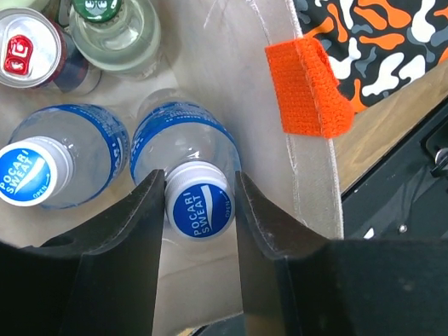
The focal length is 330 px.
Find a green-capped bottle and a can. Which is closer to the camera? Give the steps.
Green-capped bottle: at (113, 20), depth ~ 19.0 cm
Can: at (24, 49), depth ~ 21.4 cm
Depths: 19.0 < 21.4
Answer: green-capped bottle
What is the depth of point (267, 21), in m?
0.14
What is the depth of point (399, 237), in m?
0.40
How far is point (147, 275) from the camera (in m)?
0.10
